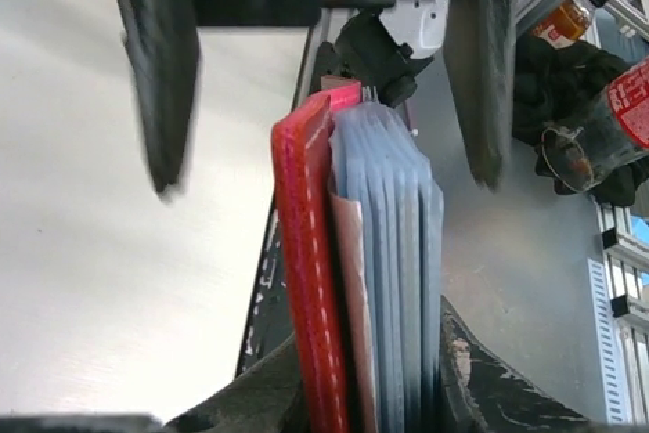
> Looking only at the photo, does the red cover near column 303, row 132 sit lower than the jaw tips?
No.
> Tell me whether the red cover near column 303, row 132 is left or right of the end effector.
Should be left.
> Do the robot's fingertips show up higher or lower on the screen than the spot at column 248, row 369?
The robot's fingertips are higher in the 2D image.
